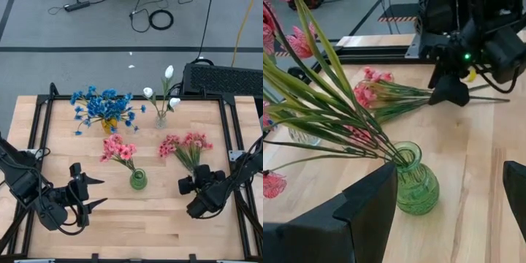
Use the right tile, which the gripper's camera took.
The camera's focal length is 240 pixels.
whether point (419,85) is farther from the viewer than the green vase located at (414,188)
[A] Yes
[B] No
A
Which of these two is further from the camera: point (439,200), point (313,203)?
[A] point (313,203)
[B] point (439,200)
A
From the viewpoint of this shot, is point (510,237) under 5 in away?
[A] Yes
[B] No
B
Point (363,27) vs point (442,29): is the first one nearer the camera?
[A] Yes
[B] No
B
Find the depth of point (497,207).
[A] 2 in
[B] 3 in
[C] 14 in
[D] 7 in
C
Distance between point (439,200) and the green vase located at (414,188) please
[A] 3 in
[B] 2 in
A
